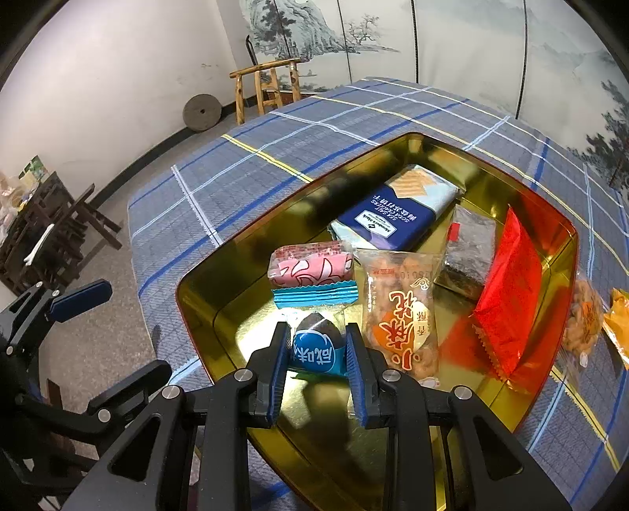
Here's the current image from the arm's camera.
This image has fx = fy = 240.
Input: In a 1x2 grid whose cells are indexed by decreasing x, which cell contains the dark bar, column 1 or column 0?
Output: column 0
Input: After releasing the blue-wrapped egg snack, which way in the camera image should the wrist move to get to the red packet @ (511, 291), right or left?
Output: right
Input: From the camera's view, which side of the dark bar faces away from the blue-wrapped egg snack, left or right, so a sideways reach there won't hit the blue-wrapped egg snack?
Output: right
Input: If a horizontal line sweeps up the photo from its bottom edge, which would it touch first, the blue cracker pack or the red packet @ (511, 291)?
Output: the red packet
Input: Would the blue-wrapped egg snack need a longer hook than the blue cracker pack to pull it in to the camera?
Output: no
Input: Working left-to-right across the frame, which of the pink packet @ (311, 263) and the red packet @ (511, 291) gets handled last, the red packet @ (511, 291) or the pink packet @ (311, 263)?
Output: the red packet
